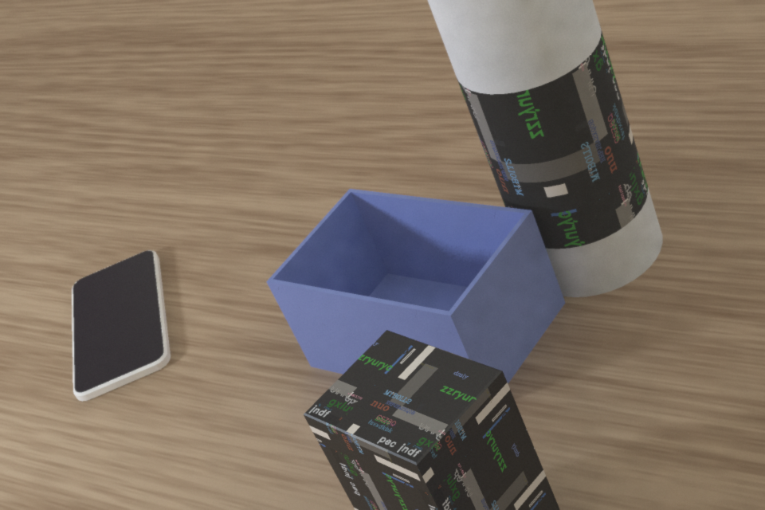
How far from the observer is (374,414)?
0.638 meters

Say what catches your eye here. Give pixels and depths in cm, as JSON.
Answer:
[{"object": "phone", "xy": [119, 326], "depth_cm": 99.5}]

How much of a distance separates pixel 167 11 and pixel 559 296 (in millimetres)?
748

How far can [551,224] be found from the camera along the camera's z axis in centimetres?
82.0

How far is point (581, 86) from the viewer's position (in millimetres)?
768

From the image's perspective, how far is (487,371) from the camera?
634 mm

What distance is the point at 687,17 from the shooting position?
1.068 meters

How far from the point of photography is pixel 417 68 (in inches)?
45.55

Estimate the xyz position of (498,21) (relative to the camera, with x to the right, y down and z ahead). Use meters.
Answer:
(0.063, -0.126, 0.737)

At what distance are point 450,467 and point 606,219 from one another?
0.825 feet

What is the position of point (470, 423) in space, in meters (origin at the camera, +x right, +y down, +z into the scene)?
(0.040, 0.077, 0.623)

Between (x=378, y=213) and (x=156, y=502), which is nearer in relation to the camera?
(x=156, y=502)

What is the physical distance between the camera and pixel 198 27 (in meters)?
1.389

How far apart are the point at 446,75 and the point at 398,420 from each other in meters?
0.552

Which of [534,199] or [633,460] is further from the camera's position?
[534,199]

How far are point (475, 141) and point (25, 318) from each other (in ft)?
1.236

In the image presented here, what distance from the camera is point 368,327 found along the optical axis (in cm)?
81.8

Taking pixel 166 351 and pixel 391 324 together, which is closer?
pixel 391 324
